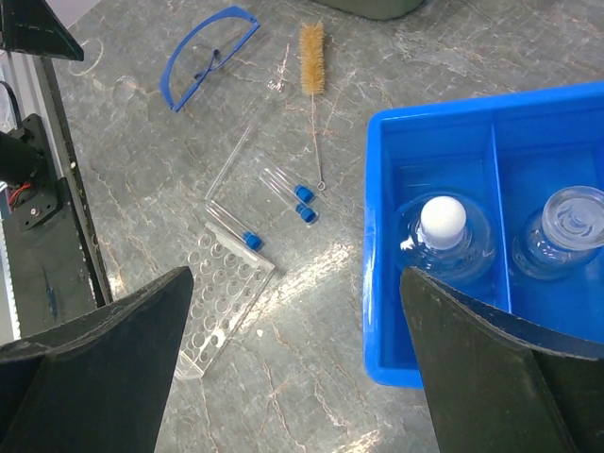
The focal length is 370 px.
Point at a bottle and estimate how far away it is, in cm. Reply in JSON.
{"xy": [445, 233], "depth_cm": 22.8}
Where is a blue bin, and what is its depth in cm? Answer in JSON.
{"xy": [506, 151], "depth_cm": 31.1}
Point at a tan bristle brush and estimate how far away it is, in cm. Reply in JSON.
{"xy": [311, 33], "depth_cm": 41.8}
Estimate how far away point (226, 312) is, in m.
0.370
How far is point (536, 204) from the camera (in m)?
0.304
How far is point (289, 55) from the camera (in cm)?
44.8
